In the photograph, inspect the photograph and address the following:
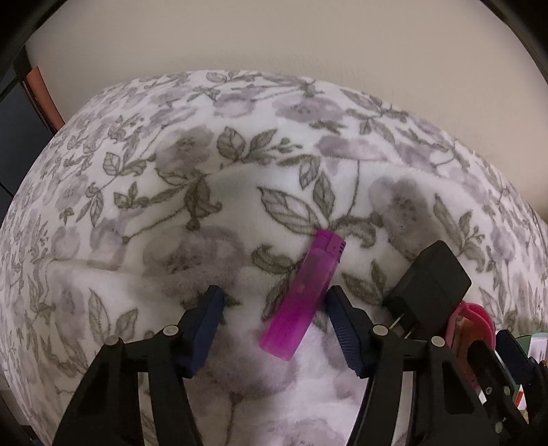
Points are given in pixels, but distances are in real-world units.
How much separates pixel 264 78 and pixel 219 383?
1.110 ft

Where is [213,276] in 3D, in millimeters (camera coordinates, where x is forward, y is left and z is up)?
(126, 37, -25)

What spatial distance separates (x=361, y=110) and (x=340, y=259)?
0.617ft

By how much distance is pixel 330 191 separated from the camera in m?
0.151

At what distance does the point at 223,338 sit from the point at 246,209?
8.7 centimetres

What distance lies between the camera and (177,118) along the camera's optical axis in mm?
202

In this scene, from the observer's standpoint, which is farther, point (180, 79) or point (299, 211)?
point (180, 79)

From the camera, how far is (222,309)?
0.116 m

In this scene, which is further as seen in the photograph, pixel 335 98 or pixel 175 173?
pixel 335 98

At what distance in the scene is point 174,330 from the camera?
7.4cm

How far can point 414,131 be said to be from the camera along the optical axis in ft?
0.624

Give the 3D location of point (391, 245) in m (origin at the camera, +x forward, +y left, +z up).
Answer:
(0.133, -0.084, -0.007)

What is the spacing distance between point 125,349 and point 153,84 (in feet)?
1.380

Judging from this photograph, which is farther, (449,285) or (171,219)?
(171,219)

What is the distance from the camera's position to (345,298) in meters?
0.100

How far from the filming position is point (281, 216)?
0.144 meters

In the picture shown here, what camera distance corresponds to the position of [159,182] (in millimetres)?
161
